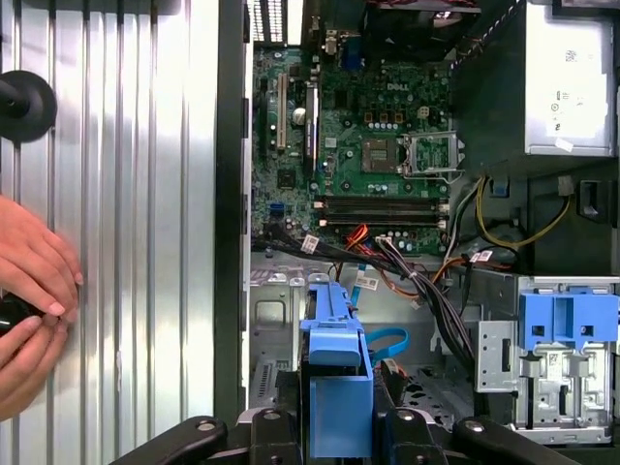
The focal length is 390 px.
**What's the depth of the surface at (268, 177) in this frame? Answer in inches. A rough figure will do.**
About 18 inches.

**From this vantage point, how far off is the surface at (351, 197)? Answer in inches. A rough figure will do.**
That's 18 inches.

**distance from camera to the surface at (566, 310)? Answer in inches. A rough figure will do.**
Roughly 13 inches from the viewpoint.

